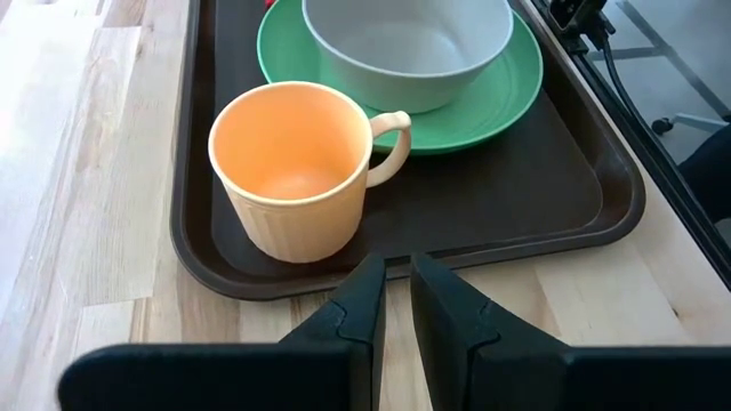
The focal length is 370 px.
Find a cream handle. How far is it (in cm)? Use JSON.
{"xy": [390, 121], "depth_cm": 22.1}
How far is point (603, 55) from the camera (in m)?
0.38
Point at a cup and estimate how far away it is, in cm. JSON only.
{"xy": [292, 133], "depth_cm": 23.7}
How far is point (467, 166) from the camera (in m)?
0.31
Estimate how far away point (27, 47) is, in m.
0.35
